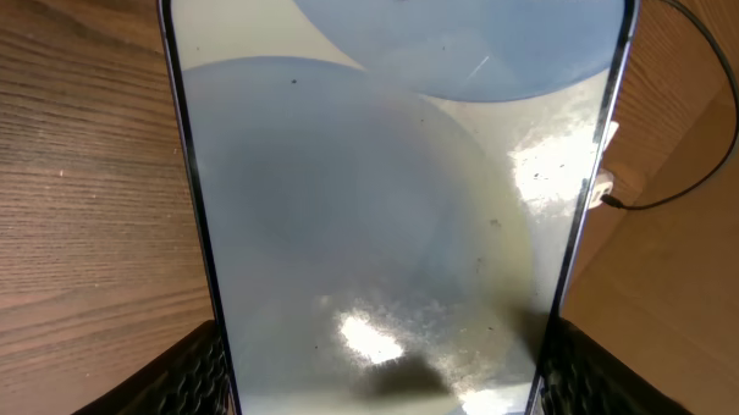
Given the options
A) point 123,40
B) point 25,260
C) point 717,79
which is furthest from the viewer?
point 717,79

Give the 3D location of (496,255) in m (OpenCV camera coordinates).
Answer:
(0.026, 0.010, 0.081)

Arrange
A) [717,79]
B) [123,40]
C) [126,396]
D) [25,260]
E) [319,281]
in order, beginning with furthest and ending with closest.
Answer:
[717,79] > [25,260] > [123,40] > [319,281] > [126,396]

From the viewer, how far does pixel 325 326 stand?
8.8 centimetres

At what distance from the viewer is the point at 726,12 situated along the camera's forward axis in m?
0.528

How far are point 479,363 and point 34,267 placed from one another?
0.246 m

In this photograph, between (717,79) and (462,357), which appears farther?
(717,79)

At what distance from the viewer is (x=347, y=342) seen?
9.0 cm

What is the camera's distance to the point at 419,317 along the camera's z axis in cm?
8.7

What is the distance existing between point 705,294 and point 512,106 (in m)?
0.907

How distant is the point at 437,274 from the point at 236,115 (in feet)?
0.164

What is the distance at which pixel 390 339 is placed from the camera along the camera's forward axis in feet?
0.294

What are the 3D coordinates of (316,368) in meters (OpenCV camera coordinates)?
(-0.012, 0.037, 0.092)

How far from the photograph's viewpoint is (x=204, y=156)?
2.84 inches

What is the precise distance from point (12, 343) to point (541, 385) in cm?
29.4

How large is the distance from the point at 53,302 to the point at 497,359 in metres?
0.262

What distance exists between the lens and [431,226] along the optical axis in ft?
0.257

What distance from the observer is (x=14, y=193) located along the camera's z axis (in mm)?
193

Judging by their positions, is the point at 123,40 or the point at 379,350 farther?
the point at 123,40

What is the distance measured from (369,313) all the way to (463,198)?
32 millimetres

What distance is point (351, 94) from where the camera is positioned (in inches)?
2.72

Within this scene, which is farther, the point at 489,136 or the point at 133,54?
the point at 133,54

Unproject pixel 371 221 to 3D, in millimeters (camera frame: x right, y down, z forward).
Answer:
(0, 3, 78)
